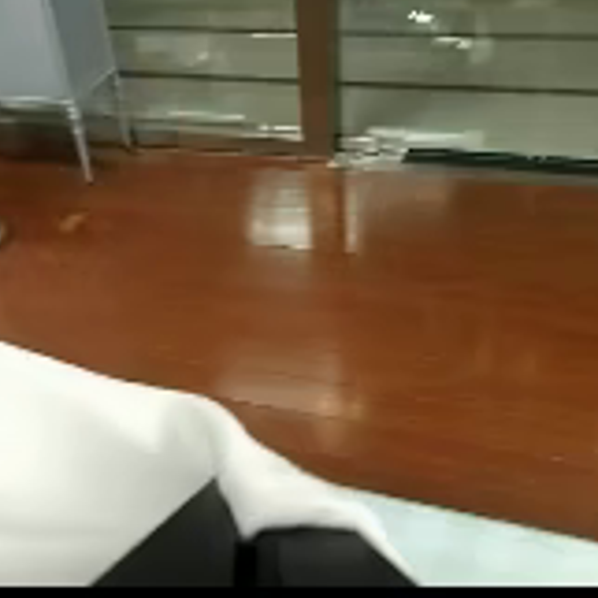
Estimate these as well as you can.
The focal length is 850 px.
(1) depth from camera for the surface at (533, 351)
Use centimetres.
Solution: about 109.2cm
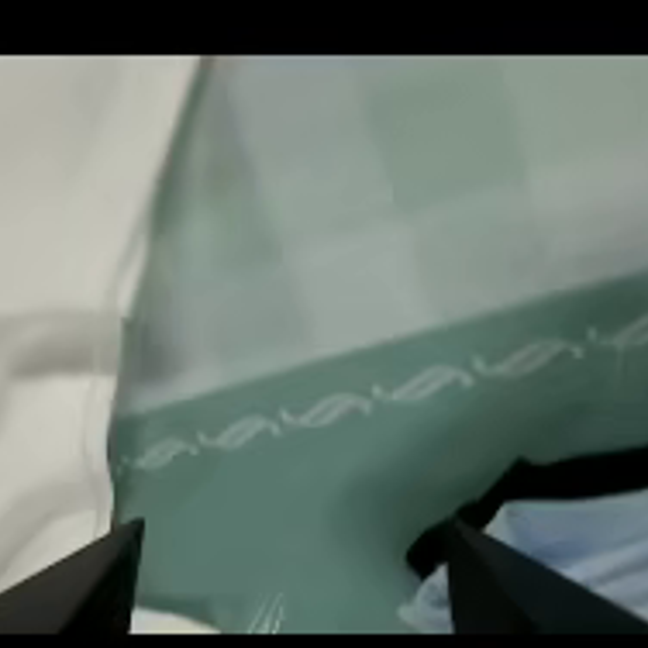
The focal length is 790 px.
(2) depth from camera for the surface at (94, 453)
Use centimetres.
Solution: about 31.8cm
